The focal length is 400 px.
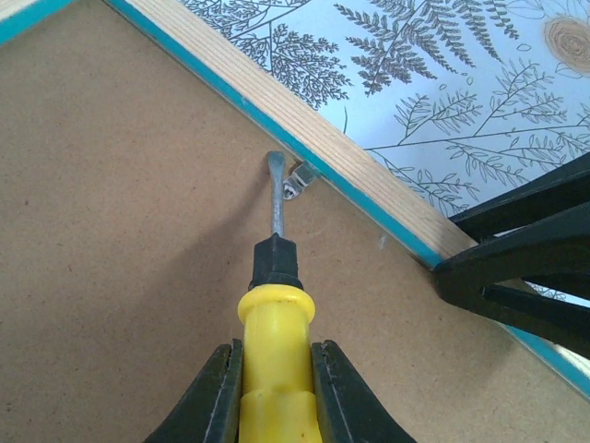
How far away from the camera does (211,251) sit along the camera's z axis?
13.2 centimetres

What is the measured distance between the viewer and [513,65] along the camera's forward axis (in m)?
0.214

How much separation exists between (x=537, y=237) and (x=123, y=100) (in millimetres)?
142

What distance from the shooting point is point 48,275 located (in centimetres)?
11.8

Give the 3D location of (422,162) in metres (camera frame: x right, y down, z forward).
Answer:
(0.056, -0.026, 0.179)

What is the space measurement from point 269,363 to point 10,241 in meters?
0.095

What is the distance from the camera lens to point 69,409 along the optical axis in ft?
0.353

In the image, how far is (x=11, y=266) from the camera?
0.116 meters

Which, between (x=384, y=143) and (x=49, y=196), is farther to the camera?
(x=384, y=143)

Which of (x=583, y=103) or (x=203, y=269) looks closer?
(x=203, y=269)

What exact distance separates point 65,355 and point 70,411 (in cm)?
1.5

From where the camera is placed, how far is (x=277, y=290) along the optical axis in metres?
0.093

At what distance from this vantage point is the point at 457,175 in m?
0.181

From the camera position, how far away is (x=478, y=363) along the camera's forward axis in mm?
142

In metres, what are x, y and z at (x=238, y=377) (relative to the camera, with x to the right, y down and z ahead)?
(-0.011, 0.030, 0.076)

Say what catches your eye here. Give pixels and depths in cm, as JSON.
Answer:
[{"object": "brown backing board", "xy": [60, 231], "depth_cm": 12.3}]

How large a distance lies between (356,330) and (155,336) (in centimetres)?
6.5

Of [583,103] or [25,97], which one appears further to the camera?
[583,103]
